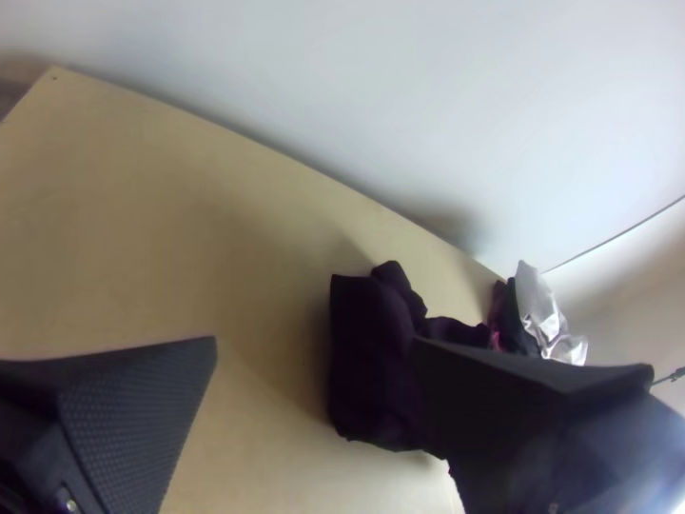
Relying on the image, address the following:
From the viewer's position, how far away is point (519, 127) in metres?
0.57

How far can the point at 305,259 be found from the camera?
44.1 cm

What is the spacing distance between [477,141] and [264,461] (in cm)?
66.4

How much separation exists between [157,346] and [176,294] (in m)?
0.27

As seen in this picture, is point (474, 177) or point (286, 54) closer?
point (286, 54)

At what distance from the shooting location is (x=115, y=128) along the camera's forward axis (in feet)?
1.07

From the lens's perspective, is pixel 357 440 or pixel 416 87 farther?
pixel 416 87

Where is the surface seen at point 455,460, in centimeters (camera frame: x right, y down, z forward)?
(3.2, 5.4, 7.3)

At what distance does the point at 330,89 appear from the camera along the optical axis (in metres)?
0.52

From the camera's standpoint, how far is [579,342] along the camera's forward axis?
666mm

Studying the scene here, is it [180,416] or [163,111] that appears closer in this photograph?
[180,416]

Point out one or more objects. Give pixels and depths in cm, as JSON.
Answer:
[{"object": "shirt", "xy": [368, 366], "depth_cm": 35.6}]

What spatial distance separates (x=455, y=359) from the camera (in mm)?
79

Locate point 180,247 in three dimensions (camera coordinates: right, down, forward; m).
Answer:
(-0.178, -0.011, 0.331)

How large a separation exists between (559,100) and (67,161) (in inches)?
32.02

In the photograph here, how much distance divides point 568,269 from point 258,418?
4.240ft

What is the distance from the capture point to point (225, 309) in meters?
0.34

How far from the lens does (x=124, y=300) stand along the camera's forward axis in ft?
0.88
